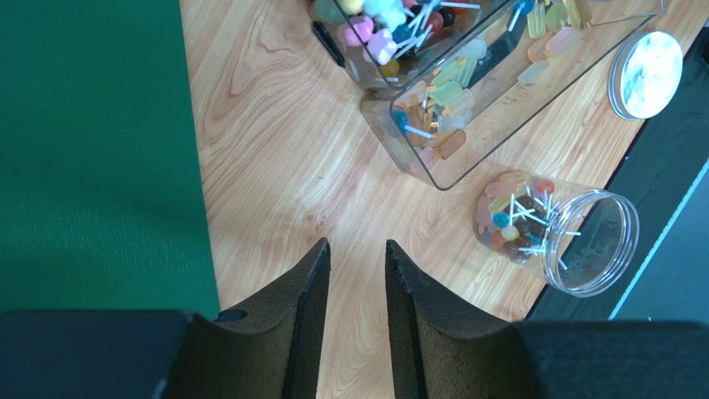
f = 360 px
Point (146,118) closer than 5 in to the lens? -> no
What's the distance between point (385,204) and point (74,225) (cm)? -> ~22.5 cm
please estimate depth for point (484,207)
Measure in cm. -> ~33.8 cm
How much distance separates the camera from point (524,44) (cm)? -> ~31.9 cm
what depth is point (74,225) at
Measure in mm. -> ~231 mm
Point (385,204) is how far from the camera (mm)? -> ~316 mm
